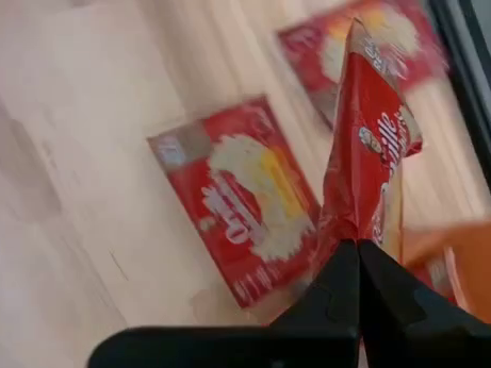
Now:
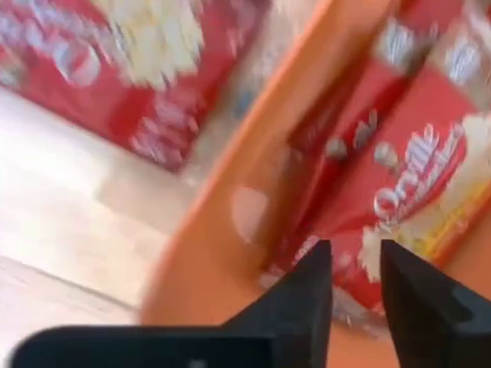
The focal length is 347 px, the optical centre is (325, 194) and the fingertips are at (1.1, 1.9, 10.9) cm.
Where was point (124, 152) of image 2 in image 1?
[228, 290]
